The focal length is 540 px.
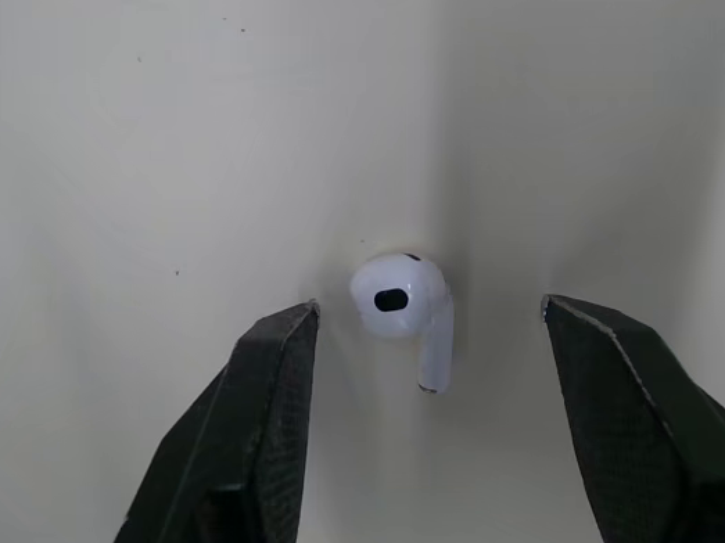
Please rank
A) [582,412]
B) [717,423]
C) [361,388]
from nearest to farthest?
1. [717,423]
2. [582,412]
3. [361,388]

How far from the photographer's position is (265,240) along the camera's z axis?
0.331ft

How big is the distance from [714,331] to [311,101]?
0.087 meters

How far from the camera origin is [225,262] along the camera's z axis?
103 millimetres

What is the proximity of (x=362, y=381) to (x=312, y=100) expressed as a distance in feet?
0.177

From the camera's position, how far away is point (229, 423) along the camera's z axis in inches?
2.65

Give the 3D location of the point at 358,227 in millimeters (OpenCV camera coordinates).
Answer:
(-1, -8, 99)

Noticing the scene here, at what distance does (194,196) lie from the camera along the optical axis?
99mm

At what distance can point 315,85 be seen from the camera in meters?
0.091

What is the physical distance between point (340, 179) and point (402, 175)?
0.036ft

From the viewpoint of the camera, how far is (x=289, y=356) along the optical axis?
0.082 meters

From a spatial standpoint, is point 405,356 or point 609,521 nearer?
point 609,521

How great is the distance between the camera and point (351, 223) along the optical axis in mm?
98

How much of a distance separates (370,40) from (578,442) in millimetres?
74

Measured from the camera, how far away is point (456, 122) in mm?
91

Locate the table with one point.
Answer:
(153, 96)

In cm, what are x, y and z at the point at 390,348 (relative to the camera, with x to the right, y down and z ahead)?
(0.5, 1.5, 10.5)

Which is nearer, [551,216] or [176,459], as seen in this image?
[176,459]
